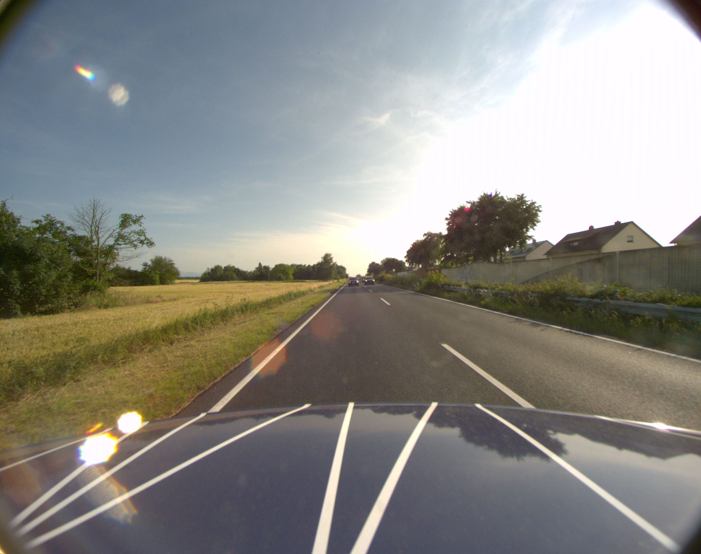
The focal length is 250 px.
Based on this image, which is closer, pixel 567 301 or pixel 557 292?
pixel 567 301

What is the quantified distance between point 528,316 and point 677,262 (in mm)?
14776

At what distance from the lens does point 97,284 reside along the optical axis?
23128 millimetres

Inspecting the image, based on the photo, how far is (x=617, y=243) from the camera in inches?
1576

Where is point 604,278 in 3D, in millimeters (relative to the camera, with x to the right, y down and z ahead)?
(19544, -103, 19034)

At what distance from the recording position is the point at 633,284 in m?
17.0

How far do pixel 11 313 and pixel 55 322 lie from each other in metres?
5.60

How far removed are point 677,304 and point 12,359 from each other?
1671 centimetres

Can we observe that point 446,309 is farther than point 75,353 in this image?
Yes

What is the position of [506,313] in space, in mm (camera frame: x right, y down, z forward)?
(6270, 1348, 9987)

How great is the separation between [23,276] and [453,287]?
88.9ft

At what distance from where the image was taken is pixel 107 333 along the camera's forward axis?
8.94m

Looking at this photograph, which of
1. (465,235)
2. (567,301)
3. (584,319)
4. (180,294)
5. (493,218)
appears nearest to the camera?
(584,319)

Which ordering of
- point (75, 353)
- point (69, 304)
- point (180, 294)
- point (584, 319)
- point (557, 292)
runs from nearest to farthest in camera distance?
point (75, 353) < point (584, 319) < point (557, 292) < point (69, 304) < point (180, 294)

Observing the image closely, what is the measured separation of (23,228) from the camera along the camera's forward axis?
16108mm

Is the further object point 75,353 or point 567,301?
point 567,301

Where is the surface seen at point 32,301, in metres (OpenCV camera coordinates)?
(-19.23, 1.29, 14.82)

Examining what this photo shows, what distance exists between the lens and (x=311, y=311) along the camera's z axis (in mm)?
12855

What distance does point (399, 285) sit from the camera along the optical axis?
1371 inches

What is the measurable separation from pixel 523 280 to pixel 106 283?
43763 mm

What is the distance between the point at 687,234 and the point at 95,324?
185 ft

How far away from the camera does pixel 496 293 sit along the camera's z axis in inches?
480

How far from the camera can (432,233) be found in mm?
77722
